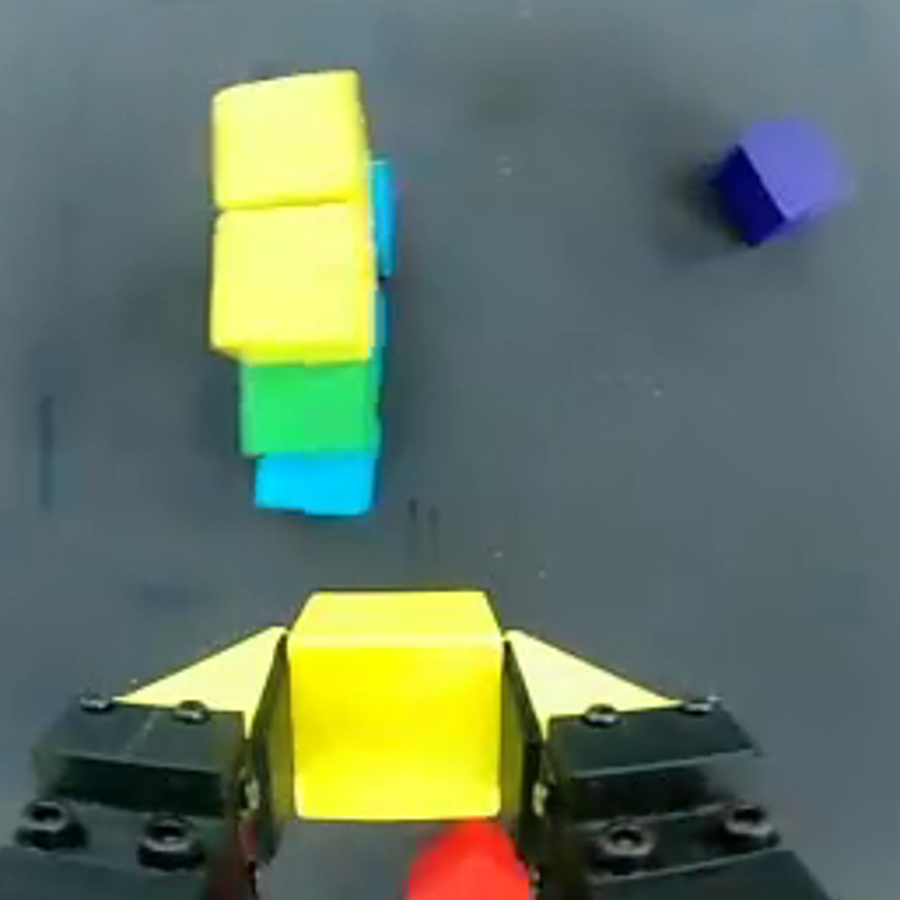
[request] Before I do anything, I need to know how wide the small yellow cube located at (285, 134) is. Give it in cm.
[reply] About 3.5 centimeters
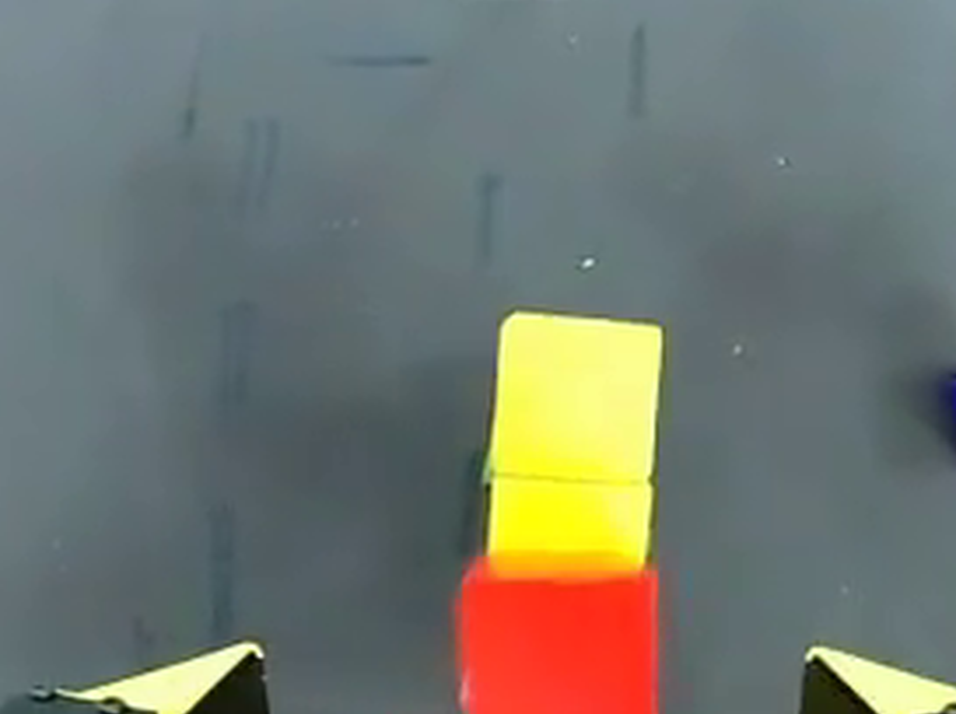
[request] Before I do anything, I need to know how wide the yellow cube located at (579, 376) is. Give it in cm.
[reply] About 3.0 centimeters
